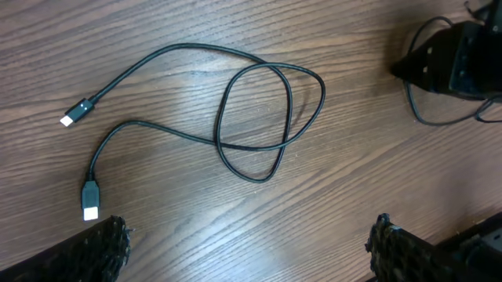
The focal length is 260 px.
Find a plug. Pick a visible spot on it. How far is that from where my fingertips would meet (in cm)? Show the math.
Where the fingertips would meet: pixel (249, 231), depth ≈ 9.5 cm
Plug: pixel (91, 189), depth ≈ 24.9 cm
Forward = object depth - fingertip depth = 24.9 - 9.5 = 15.4 cm
Right of the fingertips ≈ -15.7 cm
Down from the fingertips ≈ 1.4 cm
Distance = √(forward² + right² + down²) = √(15.4² + (-15.7)² + 1.4²) = 22.0 cm
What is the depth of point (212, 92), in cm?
28.0
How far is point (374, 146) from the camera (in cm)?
35.8
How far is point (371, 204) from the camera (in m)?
0.374
